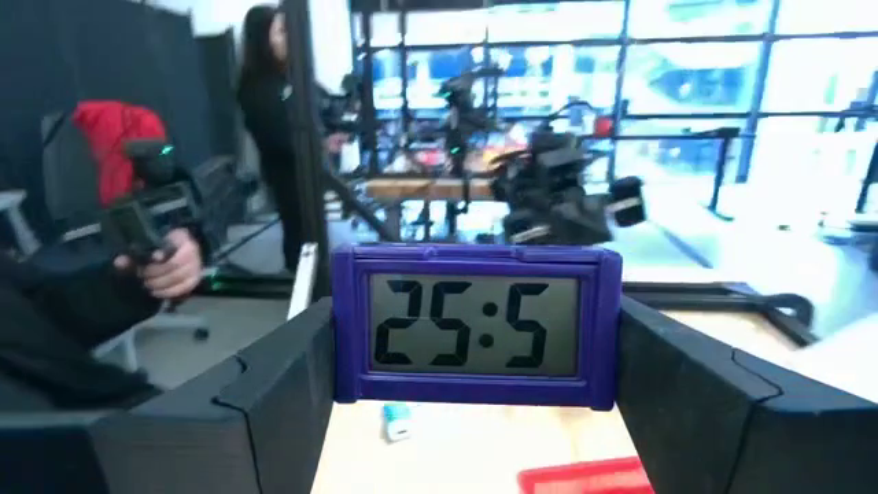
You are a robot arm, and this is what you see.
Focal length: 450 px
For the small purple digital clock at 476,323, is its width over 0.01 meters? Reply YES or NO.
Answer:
YES
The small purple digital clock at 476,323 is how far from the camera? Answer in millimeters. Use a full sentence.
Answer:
The distance between the lens and the small purple digital clock at 476,323 is 92 millimeters.
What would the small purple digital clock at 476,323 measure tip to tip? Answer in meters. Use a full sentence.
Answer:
The overall length of the small purple digital clock at 476,323 works out to 0.059 meters.
